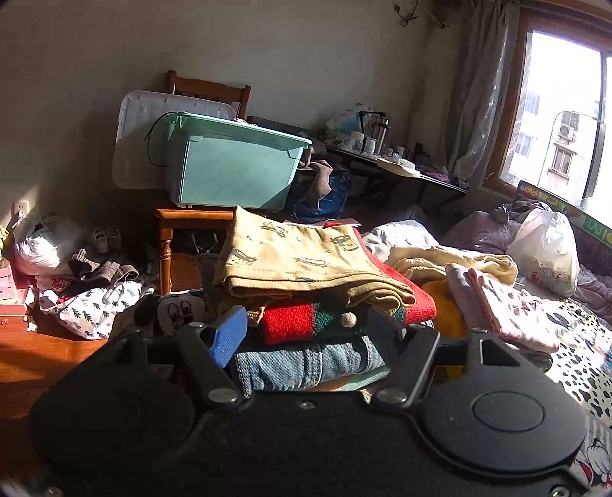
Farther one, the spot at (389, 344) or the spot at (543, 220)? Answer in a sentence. My answer is the spot at (543, 220).
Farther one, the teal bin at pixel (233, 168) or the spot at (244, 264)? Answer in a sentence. My answer is the teal bin at pixel (233, 168).
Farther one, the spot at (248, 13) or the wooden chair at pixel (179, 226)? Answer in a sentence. My answer is the spot at (248, 13).
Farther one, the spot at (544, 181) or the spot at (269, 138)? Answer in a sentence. My answer is the spot at (544, 181).
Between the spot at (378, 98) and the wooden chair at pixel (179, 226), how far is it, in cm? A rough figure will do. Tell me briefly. Somewhere around 157 cm.
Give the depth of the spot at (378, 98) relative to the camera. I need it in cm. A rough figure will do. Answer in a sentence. It's roughly 173 cm from the lens.
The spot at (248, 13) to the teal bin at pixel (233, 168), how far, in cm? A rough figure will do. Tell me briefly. About 88 cm, straight-line.
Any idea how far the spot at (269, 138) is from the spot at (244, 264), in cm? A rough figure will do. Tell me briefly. Around 79 cm, point to point.
